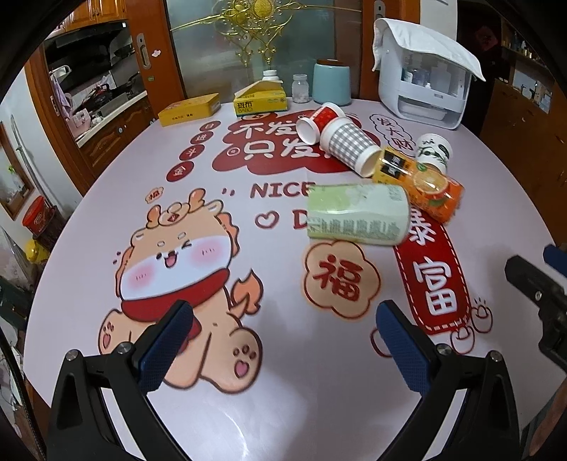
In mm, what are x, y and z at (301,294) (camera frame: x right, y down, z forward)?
(19, 53, 210)

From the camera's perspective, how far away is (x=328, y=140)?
308mm

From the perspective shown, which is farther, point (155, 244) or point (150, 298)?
point (155, 244)

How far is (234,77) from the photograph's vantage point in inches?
22.53

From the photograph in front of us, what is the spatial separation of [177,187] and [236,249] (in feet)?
0.603

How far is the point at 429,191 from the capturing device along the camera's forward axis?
0.737ft

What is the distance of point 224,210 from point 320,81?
0.473 m

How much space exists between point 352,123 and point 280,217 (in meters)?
0.195

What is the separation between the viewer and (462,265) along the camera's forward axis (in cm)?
20.9

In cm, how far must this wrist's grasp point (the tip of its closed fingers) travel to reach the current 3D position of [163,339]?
7.4

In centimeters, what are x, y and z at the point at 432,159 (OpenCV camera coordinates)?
(22.7, -12.2, 25.6)

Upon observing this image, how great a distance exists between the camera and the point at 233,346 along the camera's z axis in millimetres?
182

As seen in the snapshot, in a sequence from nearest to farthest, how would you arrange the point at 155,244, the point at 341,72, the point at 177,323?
the point at 177,323 → the point at 155,244 → the point at 341,72

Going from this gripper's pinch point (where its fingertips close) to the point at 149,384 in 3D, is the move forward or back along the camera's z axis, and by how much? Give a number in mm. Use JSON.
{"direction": "back", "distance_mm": 72}

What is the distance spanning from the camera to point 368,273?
0.715ft

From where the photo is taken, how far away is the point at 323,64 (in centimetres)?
43.4

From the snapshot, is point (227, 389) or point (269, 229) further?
point (269, 229)

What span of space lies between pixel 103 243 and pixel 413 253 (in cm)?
45.4

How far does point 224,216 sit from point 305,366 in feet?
0.678

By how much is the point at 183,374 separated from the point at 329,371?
0.136 m

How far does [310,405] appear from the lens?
0.477ft

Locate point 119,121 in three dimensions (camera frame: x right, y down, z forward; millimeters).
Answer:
(-1187, -865, 1075)

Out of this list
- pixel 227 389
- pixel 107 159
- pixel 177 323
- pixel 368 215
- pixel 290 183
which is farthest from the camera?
pixel 107 159

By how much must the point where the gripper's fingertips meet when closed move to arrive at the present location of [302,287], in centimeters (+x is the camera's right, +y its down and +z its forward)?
(2.1, 1.2, 8.4)

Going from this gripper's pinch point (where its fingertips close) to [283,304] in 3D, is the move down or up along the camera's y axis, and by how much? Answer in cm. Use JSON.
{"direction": "down", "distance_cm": 2.7}

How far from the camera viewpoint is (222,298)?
8.35 inches

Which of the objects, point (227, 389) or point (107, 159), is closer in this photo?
point (227, 389)
